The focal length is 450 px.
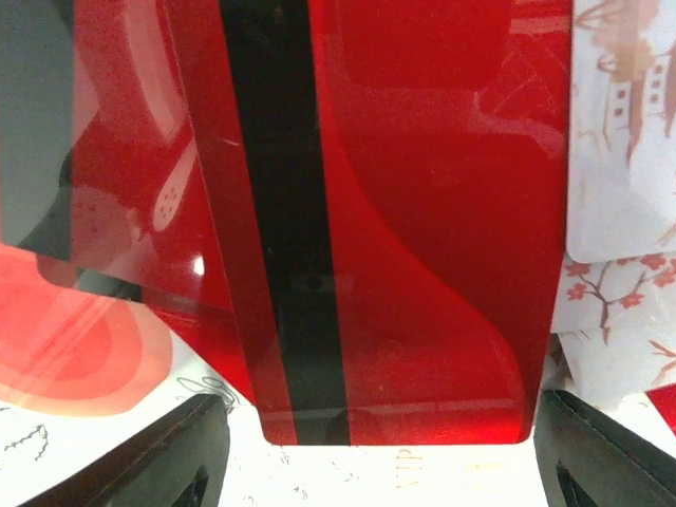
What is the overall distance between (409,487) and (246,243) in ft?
0.252

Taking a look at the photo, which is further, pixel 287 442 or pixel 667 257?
pixel 287 442

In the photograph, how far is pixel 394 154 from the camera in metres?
0.064

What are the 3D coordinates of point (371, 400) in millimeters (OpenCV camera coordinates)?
(6, 28, 85)

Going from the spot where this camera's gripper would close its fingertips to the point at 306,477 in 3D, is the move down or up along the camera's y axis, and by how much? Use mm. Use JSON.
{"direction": "down", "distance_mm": 21}

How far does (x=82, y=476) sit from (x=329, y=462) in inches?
2.27

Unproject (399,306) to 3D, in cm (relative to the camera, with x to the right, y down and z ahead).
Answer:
(1.0, 0.9, 7.5)

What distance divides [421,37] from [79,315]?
78 mm

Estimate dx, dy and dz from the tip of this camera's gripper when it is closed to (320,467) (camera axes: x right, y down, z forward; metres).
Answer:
(-0.015, 0.017, 0.015)

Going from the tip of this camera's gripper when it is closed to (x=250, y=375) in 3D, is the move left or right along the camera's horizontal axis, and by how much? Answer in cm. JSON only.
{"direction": "left", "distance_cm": 2.6}

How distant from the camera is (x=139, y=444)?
7.3 centimetres

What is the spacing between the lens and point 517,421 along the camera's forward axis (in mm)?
84

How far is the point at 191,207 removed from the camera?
72 mm

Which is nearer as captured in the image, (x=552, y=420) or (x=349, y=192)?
(x=349, y=192)

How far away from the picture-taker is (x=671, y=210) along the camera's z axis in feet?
0.206

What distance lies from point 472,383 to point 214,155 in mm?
59

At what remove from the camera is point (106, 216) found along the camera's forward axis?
0.075 meters

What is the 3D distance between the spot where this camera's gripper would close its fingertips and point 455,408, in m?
0.017

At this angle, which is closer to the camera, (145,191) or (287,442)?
(145,191)

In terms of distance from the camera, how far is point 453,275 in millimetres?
71

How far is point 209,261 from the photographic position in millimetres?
76

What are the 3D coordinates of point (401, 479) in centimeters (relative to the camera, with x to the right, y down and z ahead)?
(1.6, 5.5, 10.8)

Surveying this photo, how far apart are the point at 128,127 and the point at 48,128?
1.2cm

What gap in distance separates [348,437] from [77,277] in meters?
0.058

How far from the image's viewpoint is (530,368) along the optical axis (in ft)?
0.257
